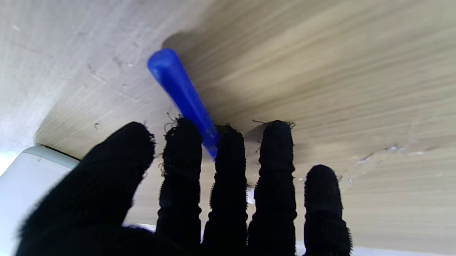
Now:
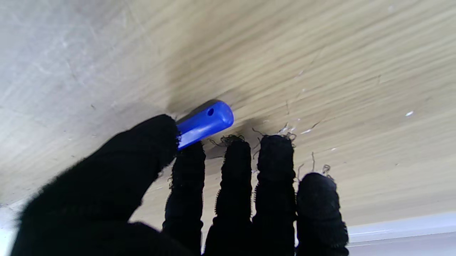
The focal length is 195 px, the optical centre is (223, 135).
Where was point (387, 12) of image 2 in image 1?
out of view
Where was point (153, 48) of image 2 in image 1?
[294, 65]
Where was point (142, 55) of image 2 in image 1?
[281, 70]
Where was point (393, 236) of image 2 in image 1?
out of view
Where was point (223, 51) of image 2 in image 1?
[364, 72]
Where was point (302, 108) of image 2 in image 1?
[423, 132]
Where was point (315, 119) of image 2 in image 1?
[432, 144]
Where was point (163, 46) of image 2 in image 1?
[305, 65]
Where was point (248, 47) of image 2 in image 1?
[393, 71]
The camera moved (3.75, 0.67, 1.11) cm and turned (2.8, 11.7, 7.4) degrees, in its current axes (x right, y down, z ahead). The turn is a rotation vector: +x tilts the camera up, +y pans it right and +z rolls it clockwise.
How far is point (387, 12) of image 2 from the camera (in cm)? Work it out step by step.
Same point in image 1: out of view, so can't triangulate
Estimated depth: about 7.0 cm
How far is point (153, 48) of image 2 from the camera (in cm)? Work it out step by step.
Same point in image 1: (294, 65)
Lens distortion: small
Corrected for the turn = (294, 65) rotated by (-2.8, -11.7, -7.4) degrees = (243, 73)
Disparity in x = 243 - 153 = 90 px
Pixels from centre = 243 - 223 = 20 px
Depth = (focal length * move right - pixels from centre * move ahead) / disparity = (195 * 3.75 - 20 * 1.11) / 90 = (731.25 - 22.2) / 90 = 709.05 / 90 = 7.9 cm
